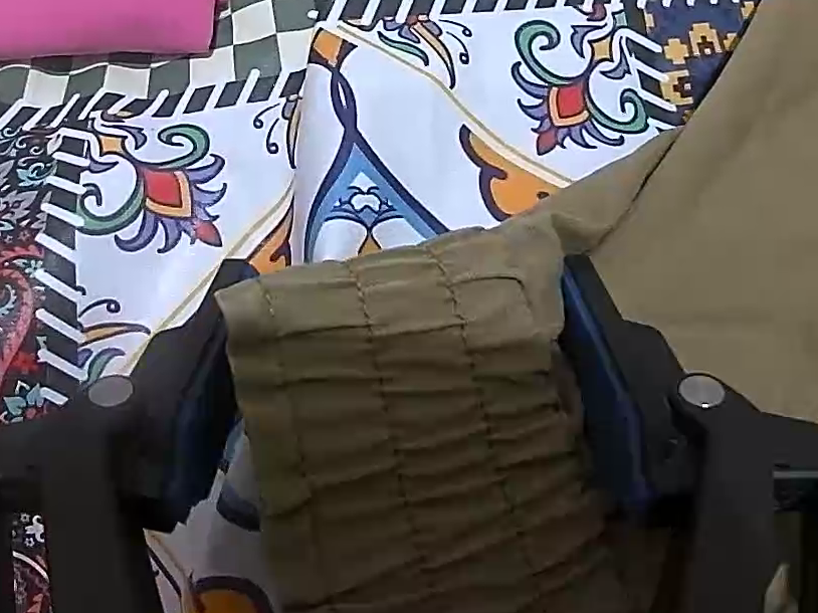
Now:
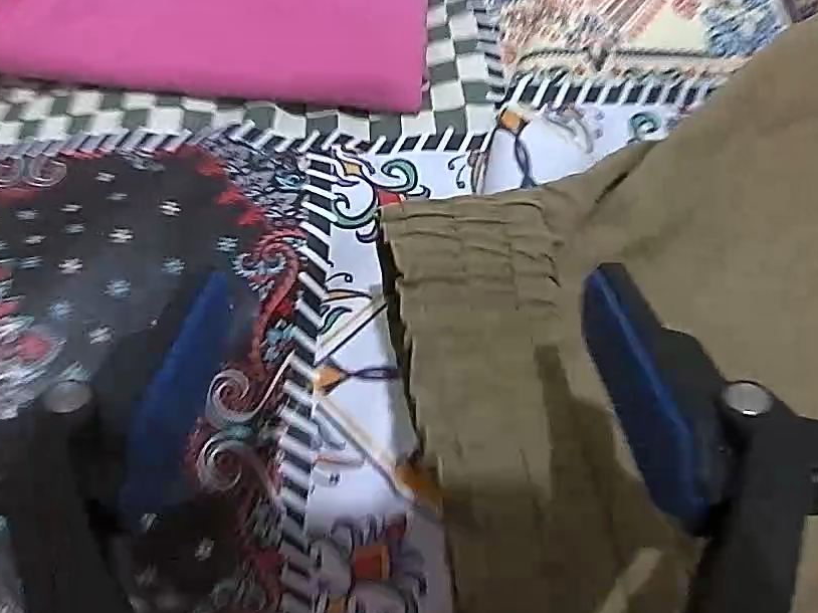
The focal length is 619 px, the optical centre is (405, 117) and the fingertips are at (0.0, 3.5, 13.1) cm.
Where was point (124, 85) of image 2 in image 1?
out of view
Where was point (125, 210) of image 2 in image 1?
out of view
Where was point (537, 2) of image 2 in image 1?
out of view
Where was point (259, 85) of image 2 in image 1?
[7, 42]
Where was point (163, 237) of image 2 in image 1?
out of view
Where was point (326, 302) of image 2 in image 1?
[85, 346]
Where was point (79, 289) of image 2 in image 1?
out of view
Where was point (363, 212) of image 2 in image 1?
[121, 208]
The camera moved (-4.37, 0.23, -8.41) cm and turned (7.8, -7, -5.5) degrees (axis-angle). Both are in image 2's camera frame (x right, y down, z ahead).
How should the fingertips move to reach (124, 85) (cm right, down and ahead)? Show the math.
In image 1: out of view, so can't triangulate
Depth by eye: about 27.5 cm
Right of the camera: about -13.5 cm
Down from the camera: about -1.5 cm
From the fingertips = (right, down, depth) - fingertips = (-13.5, -1.5, 27.5) - (0.0, 3.5, 13.1) = (-13.5, -5.0, 14.4) cm
Between the fingers? no
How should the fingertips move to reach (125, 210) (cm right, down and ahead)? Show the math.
In image 1: out of view, so can't triangulate
Depth by eye: about 21.9 cm
Right of the camera: about -10.8 cm
Down from the camera: about 3.6 cm
From the fingertips = (right, down, depth) - fingertips = (-10.8, 3.6, 21.9) - (0.0, 3.5, 13.1) = (-10.8, 0.1, 8.8) cm
Between the fingers? no
